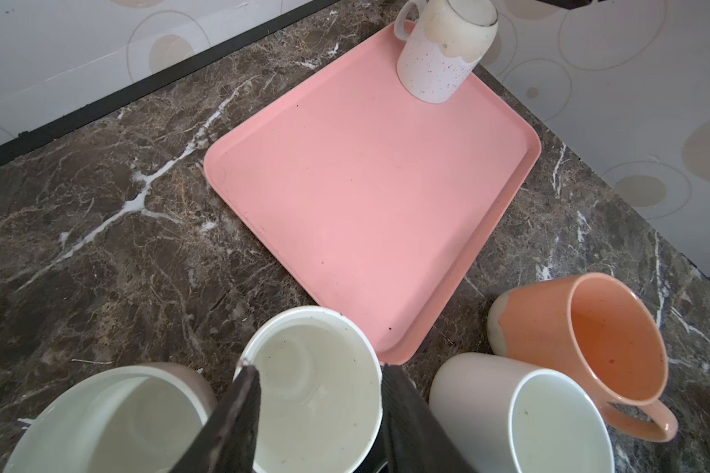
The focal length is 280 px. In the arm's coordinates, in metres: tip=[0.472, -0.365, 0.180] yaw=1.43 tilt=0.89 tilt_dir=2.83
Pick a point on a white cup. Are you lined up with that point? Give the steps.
White cup: pixel (309, 351)
Spot straight below the gripper: (281, 366)
Gap right in the image ≈ 0.023 m
Gap up in the image ≈ 0.010 m
Image right, in the arm's axes = (cos(yaw), sin(yaw)) = (cos(1.43), sin(1.43)) = (0.140, 0.990)
Image up, in the arm's axes = (-sin(yaw), cos(yaw)) = (-0.990, 0.140)
Move = gap right * image right + gap up * image up = 0.023 * (0.140, 0.990) + 0.010 * (-0.990, 0.140) = (-0.007, 0.024) m
New position = tip + move = (0.472, -0.365) + (-0.007, 0.024) = (0.465, -0.341) m
Length of the move = sqrt((-0.007)^2 + 0.024^2) = 0.025 m
Lined up (within 0.02 m)? 0.025 >= 0.02, so no
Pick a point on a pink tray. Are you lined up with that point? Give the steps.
Pink tray: pixel (371, 182)
Spot straight below the gripper: (281, 366)
Gap right in the image ≈ 0.093 m
Gap up in the image ≈ 0.174 m
Image right, in the arm's axes = (cos(yaw), sin(yaw)) = (cos(1.43), sin(1.43)) = (0.140, 0.990)
Image up, in the arm's axes = (-sin(yaw), cos(yaw)) = (-0.990, 0.140)
Move = gap right * image right + gap up * image up = 0.093 * (0.140, 0.990) + 0.174 * (-0.990, 0.140) = (-0.159, 0.116) m
New position = tip + move = (0.472, -0.365) + (-0.159, 0.116) = (0.313, -0.249) m
Length of the move = sqrt((-0.159)^2 + 0.116^2) = 0.197 m
Lined up (within 0.02 m)? 0.197 >= 0.02, so no
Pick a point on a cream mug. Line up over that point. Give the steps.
Cream mug: pixel (448, 41)
Spot straight below the gripper: (281, 366)
Gap right in the image ≈ 0.164 m
Gap up in the image ≈ 0.304 m
Image right, in the arm's axes = (cos(yaw), sin(yaw)) = (cos(1.43), sin(1.43)) = (0.140, 0.990)
Image up, in the arm's axes = (-sin(yaw), cos(yaw)) = (-0.990, 0.140)
Move = gap right * image right + gap up * image up = 0.164 * (0.140, 0.990) + 0.304 * (-0.990, 0.140) = (-0.278, 0.205) m
New position = tip + move = (0.472, -0.365) + (-0.278, 0.205) = (0.194, -0.160) m
Length of the move = sqrt((-0.278)^2 + 0.205^2) = 0.345 m
Already lined up (within 0.02 m)? 0.345 >= 0.02, so no
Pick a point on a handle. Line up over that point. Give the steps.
Handle: pixel (415, 3)
Spot straight below the gripper: (281, 366)
Gap right in the image ≈ 0.147 m
Gap up in the image ≈ 0.391 m
Image right, in the arm's axes = (cos(yaw), sin(yaw)) = (cos(1.43), sin(1.43)) = (0.140, 0.990)
Image up, in the arm's axes = (-sin(yaw), cos(yaw)) = (-0.990, 0.140)
Move = gap right * image right + gap up * image up = 0.147 * (0.140, 0.990) + 0.391 * (-0.990, 0.140) = (-0.367, 0.200) m
New position = tip + move = (0.472, -0.365) + (-0.367, 0.200) = (0.105, -0.165) m
Length of the move = sqrt((-0.367)^2 + 0.200^2) = 0.418 m
Already lined up (within 0.02 m)? 0.418 >= 0.02, so no
